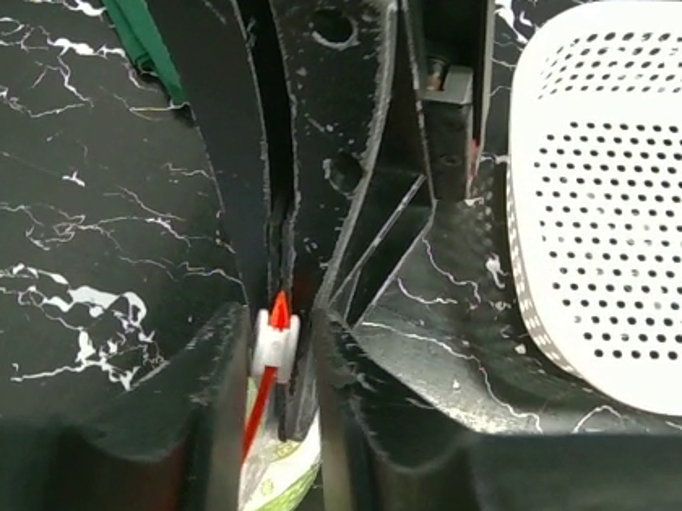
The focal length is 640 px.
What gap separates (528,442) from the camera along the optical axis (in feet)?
0.12

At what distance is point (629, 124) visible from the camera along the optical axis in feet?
1.51

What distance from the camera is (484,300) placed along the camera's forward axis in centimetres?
41.8

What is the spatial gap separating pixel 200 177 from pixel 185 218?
0.03 metres

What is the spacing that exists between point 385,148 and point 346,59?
48 millimetres

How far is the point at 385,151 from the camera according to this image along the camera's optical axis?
161 mm

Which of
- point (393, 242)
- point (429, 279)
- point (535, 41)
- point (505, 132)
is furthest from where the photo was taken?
point (505, 132)

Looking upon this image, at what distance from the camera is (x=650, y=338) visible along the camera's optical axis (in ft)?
1.37

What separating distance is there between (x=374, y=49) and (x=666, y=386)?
380mm

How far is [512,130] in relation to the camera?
35.6cm

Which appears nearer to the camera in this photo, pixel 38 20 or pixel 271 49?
pixel 271 49

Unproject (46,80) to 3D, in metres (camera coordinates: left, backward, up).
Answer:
(0.208, -0.429, 0.124)

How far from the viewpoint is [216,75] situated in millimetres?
128

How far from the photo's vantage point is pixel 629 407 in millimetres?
408

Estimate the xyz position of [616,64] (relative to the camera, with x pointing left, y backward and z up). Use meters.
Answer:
(-0.182, -0.431, 0.128)

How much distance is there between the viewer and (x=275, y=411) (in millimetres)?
163

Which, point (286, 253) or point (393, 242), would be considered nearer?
point (286, 253)

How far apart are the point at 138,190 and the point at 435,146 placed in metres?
0.30

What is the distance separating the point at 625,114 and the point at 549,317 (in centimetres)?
20.9

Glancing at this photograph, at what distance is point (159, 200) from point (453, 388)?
0.23m

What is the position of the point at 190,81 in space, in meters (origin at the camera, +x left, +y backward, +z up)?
(0.032, -0.131, 0.037)

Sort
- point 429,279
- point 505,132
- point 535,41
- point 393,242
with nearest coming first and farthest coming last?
point 393,242 → point 535,41 → point 429,279 → point 505,132
